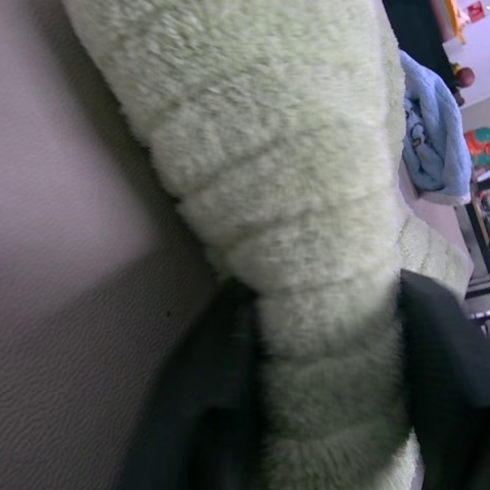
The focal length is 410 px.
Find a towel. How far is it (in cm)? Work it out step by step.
Pixel: (436, 152)
Edges: (434, 73), (438, 202)
Span in the image = sqrt((438 - 434)**2 + (202 - 73)**2) = 129 px
Actual span ~ 12.8 cm
Distance = focal length * actual span / span in the image = 410 * 12.8 / 129 = 40.7 cm
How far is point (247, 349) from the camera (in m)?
0.06
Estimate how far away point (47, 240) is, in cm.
6.8
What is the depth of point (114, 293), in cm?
7.7
